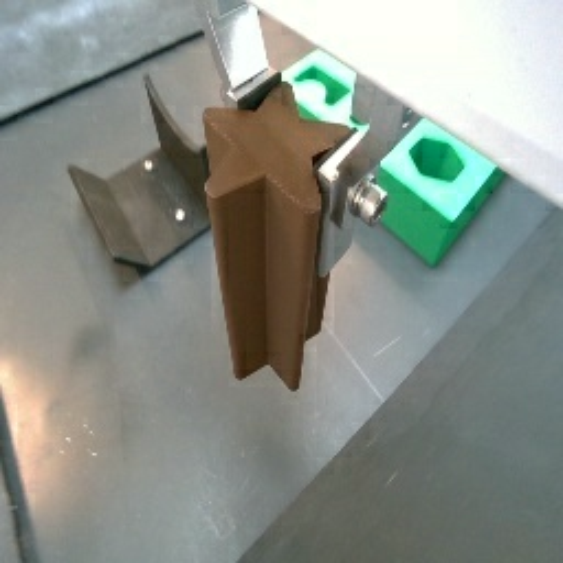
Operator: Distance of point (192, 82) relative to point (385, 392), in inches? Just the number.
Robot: 16.0
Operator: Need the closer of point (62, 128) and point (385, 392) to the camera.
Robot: point (385, 392)
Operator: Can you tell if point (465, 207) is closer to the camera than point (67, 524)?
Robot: no
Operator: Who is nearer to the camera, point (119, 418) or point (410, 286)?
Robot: point (119, 418)
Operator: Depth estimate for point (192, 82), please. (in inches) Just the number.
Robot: 19.2
